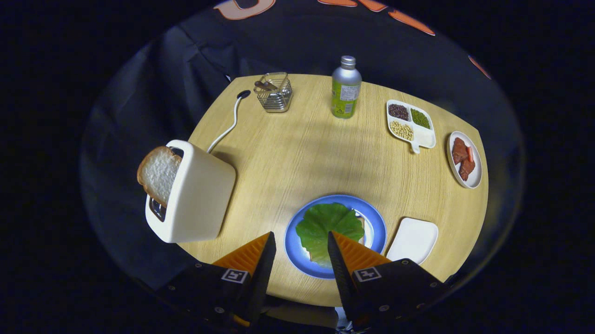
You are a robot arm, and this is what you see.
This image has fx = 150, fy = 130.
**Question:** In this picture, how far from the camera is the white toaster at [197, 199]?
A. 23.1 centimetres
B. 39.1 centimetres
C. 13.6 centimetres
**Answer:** A

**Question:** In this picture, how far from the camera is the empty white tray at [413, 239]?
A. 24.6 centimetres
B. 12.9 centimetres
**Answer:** A

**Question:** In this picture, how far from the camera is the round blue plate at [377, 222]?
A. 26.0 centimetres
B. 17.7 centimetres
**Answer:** A

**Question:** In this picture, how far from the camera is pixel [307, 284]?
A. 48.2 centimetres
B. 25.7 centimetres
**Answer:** B

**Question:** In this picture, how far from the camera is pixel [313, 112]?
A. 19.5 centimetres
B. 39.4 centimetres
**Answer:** B

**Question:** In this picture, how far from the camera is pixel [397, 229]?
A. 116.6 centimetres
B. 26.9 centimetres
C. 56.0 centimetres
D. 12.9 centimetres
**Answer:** B

